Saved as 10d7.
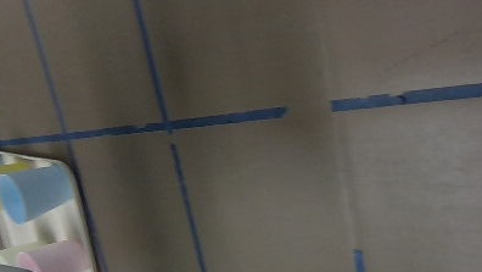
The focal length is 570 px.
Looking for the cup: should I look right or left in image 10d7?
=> left
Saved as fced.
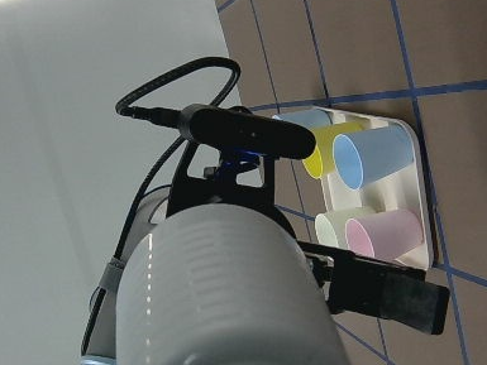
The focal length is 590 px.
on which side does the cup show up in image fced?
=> right
